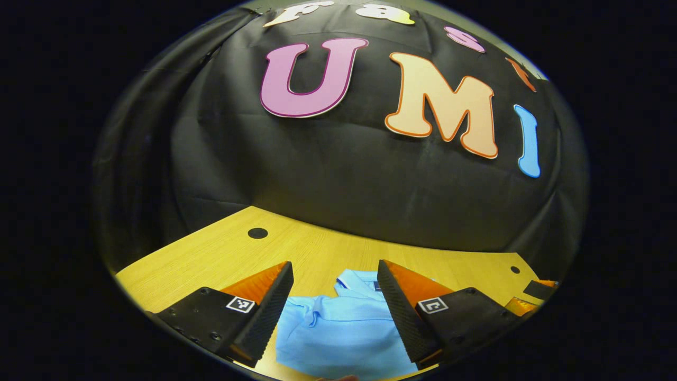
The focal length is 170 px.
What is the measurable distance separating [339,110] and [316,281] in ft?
1.41

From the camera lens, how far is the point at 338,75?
32.7 cm

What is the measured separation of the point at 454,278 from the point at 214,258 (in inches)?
21.33

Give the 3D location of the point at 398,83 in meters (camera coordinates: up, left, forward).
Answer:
(0.315, -0.146, 0.314)

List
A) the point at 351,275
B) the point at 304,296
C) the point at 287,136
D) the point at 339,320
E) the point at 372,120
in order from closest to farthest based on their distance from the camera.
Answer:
the point at 339,320
the point at 304,296
the point at 351,275
the point at 372,120
the point at 287,136

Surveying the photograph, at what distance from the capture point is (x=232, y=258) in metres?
0.28

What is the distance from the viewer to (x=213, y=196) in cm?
51.7

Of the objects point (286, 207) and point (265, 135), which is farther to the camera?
point (286, 207)

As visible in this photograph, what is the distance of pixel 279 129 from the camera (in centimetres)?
41.5

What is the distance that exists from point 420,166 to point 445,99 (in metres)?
0.22

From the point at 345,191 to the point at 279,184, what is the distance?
7.70 inches

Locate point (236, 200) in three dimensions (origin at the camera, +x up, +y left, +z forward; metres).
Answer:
(-0.023, 0.369, 0.526)

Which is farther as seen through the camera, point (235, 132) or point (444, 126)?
point (235, 132)

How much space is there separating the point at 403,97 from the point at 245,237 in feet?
1.80

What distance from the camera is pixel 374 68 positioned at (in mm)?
311

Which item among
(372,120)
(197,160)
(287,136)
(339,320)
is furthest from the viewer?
(197,160)

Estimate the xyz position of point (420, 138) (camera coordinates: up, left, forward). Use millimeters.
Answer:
(153, -193, 350)

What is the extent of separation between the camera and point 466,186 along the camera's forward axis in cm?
35.2

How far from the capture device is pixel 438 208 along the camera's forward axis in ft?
1.26

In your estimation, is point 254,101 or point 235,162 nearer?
point 254,101

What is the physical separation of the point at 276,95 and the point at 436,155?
0.46 m

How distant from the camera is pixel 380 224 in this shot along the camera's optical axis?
436mm

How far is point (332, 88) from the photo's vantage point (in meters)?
0.34
